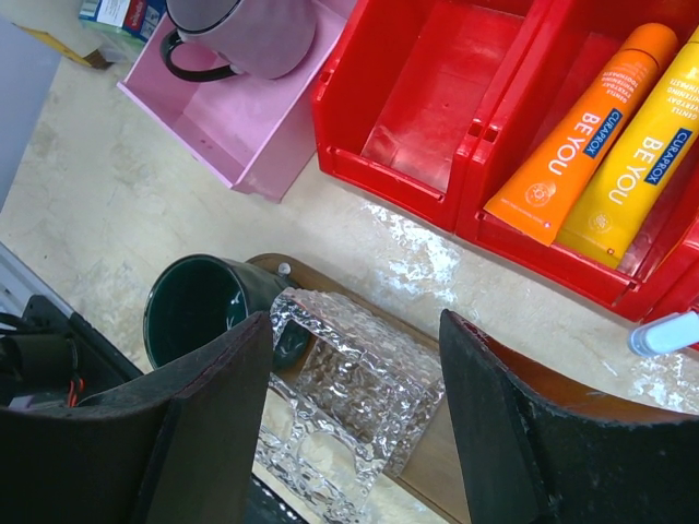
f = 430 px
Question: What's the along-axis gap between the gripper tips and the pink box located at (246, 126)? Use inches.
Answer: 11.2 inches

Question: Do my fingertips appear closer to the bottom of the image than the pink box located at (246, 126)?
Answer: yes

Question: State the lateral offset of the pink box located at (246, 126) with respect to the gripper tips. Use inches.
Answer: left: 4.2 inches

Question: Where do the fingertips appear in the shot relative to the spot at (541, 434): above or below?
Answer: above

